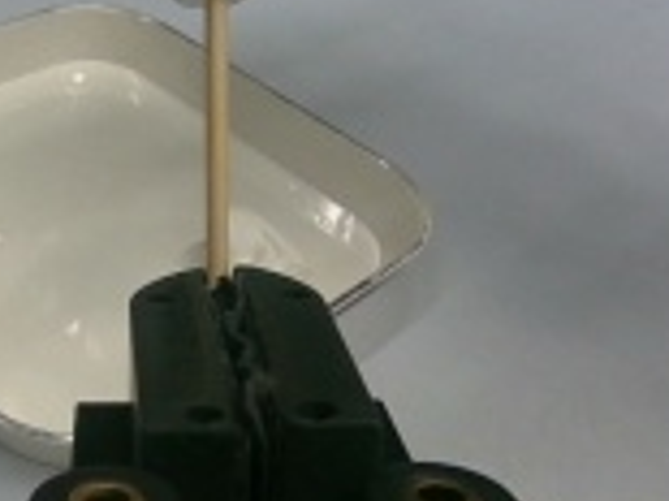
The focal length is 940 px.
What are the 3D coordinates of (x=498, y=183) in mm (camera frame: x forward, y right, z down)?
(332, 52, -21)

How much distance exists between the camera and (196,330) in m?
0.096

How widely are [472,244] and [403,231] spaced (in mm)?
32

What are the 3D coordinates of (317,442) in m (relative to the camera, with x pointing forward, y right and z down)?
(0.078, -0.002, 0.016)

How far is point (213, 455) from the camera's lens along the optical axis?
77 millimetres

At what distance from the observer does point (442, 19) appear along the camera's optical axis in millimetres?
419

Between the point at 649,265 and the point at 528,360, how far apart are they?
0.070 meters

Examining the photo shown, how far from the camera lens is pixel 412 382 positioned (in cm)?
25.1

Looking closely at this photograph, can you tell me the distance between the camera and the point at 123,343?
0.756ft

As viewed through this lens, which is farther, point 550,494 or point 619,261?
point 619,261

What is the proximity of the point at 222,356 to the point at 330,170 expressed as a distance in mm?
207

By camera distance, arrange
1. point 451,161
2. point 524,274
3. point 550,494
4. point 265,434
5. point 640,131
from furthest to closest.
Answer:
point 640,131 > point 451,161 > point 524,274 > point 550,494 > point 265,434

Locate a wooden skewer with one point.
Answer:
(217,105)

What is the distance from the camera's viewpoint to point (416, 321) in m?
0.268

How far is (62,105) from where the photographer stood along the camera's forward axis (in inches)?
11.85

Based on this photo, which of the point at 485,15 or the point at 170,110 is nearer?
the point at 170,110

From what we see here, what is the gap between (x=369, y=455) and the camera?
0.079 meters

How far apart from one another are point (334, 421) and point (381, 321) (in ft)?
0.611
